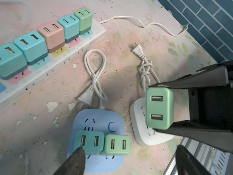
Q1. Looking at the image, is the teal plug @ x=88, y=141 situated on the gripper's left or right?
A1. left

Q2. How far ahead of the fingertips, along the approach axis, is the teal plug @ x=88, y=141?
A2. about 59mm

